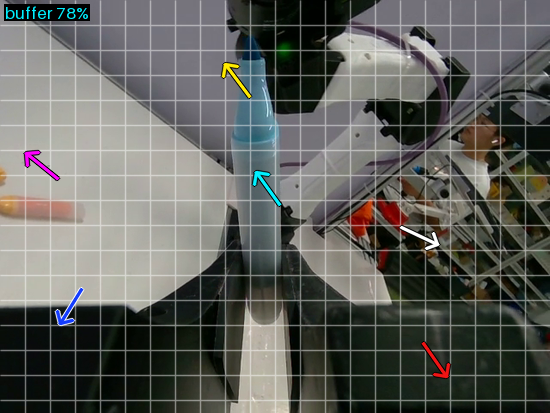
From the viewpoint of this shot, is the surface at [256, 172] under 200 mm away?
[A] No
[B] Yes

B

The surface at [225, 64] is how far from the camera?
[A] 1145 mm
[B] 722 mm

B

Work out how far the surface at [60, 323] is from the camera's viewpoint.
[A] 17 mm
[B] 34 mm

B

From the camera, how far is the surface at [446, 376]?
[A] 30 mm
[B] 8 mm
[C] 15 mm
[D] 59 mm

A

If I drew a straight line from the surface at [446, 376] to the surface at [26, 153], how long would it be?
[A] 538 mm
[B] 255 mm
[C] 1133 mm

A

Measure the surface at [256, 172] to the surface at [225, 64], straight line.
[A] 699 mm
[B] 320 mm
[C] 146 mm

A

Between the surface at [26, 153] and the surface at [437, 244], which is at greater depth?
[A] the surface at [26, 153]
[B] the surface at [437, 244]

B

